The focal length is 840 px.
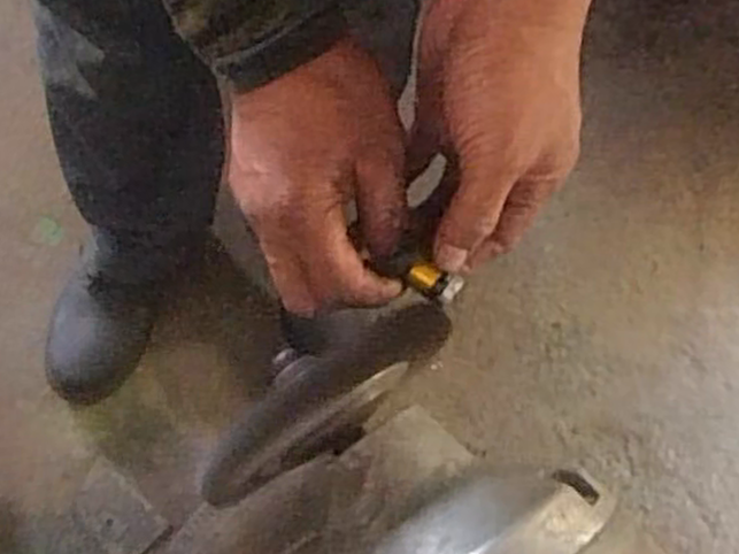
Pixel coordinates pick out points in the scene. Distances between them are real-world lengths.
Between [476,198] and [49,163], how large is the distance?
808 mm

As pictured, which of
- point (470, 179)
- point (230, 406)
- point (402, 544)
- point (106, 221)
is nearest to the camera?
point (402, 544)

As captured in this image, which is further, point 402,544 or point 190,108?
point 190,108

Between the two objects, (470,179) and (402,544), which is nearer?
(402,544)

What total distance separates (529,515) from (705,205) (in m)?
0.922

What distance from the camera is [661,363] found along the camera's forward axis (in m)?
1.077

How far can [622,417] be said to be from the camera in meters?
1.034

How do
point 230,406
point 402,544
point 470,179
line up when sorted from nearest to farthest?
point 402,544 < point 470,179 < point 230,406

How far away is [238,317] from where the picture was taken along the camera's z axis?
1.004 m

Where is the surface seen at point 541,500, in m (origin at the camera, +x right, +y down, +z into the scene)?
(0.070, 0.093, 0.356)

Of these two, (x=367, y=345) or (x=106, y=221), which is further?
(x=106, y=221)

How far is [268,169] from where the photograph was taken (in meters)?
0.382

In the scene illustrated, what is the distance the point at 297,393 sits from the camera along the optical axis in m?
0.391

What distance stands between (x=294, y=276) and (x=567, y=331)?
2.396ft

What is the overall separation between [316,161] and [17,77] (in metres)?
0.863

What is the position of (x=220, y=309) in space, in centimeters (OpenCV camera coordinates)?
(-18.0, 4.0, 100.3)

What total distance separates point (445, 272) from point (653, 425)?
2.305 ft

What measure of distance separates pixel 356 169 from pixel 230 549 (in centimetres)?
51.9

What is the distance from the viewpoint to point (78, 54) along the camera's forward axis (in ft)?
2.107

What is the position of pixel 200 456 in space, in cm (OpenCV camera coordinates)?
(-19.5, 20.8, 94.3)

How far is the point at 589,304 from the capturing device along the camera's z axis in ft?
3.597

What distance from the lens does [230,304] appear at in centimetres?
100.6

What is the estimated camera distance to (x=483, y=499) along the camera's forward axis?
0.362 meters
